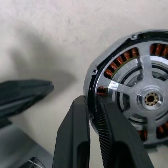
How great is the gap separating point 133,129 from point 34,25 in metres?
0.17

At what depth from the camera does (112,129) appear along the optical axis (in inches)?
2.50

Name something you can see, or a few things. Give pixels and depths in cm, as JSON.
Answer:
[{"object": "motor housing", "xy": [125, 55], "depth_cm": 9.4}, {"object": "spoked rotor", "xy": [149, 100], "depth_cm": 9.2}]

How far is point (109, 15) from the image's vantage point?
6.18 inches

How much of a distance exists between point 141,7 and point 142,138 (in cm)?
13.1

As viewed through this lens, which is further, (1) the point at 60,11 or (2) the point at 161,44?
(1) the point at 60,11

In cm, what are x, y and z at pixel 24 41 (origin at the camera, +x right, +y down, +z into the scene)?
(-7.8, -5.6, 17.5)

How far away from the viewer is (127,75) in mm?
95

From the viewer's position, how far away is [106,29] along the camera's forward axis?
156 mm

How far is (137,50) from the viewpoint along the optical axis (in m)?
0.09

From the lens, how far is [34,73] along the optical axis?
16.6 cm

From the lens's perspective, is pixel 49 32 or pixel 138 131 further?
pixel 49 32

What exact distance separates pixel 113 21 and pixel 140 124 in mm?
112

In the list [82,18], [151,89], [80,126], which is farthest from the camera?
[82,18]

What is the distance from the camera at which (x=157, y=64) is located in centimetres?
9.3

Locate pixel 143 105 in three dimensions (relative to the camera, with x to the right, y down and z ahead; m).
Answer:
(0.038, 0.014, 0.091)

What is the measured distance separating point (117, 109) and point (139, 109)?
26 millimetres

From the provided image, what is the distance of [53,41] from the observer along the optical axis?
0.546 ft
